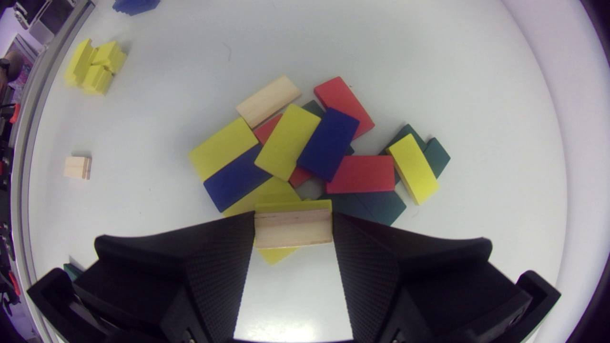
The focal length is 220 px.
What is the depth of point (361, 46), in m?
0.152
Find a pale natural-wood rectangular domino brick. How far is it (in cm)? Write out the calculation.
Position in the image: (280, 92)
Opposite edges: (243, 118), (292, 83)
Apparent span = sqrt((292 - 243)^2 + (118 - 83)^2) = 60 px
Physical span: about 3.9 cm
Distance from the camera = focal length * physical span / apparent span = 220 * 3.9 / 60 = 14.3 cm
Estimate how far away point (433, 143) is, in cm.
13.1
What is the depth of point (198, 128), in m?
0.134
